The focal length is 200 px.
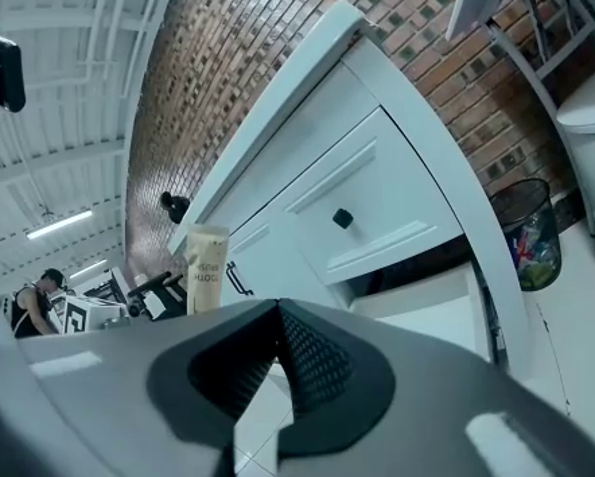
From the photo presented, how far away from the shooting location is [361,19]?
163mm

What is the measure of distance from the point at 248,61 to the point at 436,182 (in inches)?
38.59

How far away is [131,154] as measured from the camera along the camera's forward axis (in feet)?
6.325

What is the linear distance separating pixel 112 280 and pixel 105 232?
3.110 feet

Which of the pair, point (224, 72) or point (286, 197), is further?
point (224, 72)

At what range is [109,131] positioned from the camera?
1.715m

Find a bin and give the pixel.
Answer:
(524, 231)

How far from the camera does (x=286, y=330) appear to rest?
104 mm

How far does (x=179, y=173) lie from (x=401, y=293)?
1.681 m

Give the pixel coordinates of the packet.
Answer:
[205, 268]

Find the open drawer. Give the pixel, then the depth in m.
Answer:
[443, 299], 0.348 m

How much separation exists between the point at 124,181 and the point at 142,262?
7.013 ft

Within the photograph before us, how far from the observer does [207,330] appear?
0.075 m

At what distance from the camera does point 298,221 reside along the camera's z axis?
0.408 metres

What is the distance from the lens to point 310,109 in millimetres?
288

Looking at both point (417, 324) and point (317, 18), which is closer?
point (417, 324)

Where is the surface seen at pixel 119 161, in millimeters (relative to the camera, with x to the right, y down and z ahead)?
(-2620, -1043, 2187)

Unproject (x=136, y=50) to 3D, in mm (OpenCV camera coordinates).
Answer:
(-1369, -1553, 953)

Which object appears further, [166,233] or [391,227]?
[166,233]

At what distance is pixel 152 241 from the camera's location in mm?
2630
